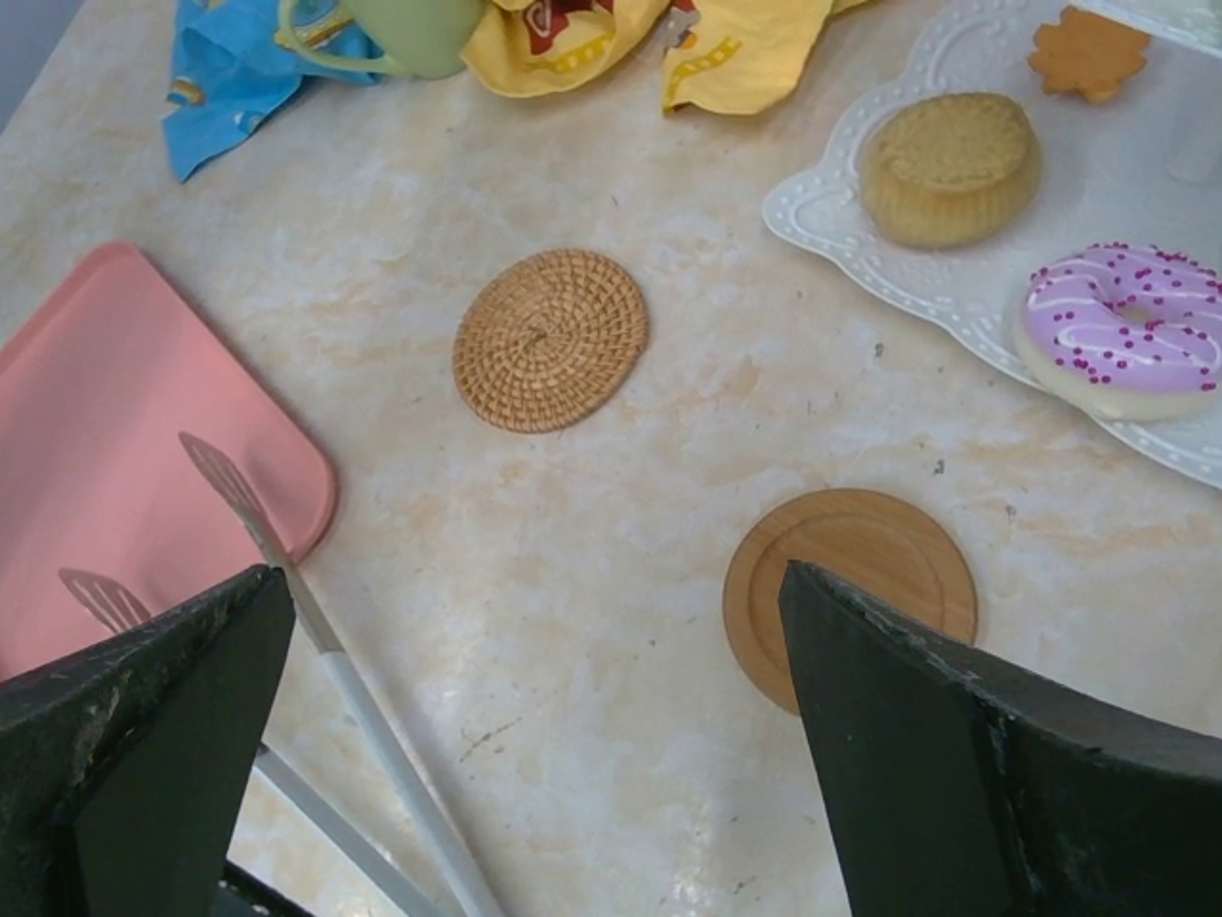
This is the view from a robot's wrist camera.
(1) Order the pale green mug and the woven coaster at pixel <552, 329> by distance to the camera: which is closest?
Solution: the woven coaster
(2) Order the purple-iced donut and the pink tray by distance to the camera: which is closest?
Solution: the purple-iced donut
(3) width of the woven coaster at pixel <552, 329>?
Solution: 10.0cm
